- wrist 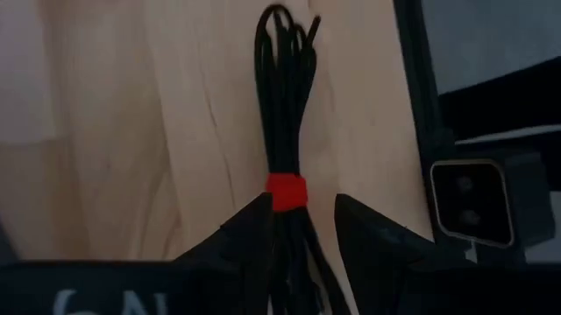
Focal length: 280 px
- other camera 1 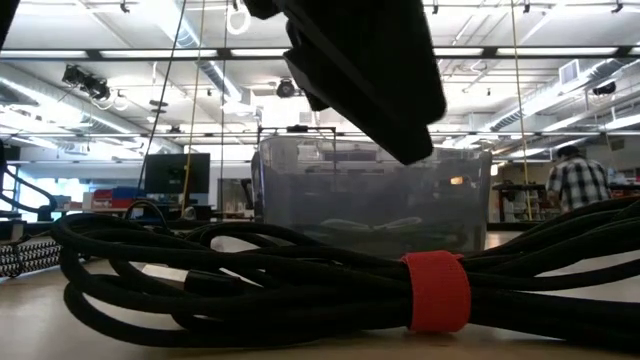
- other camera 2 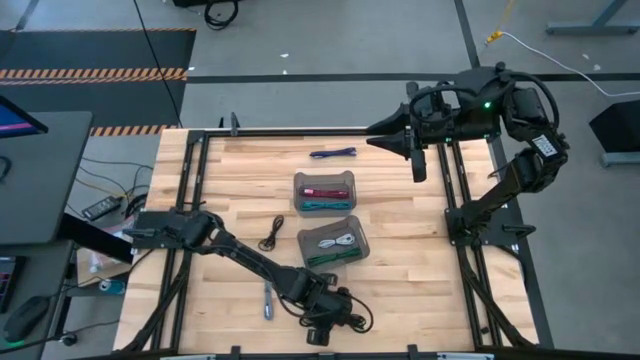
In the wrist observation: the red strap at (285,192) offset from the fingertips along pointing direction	3.2 centimetres
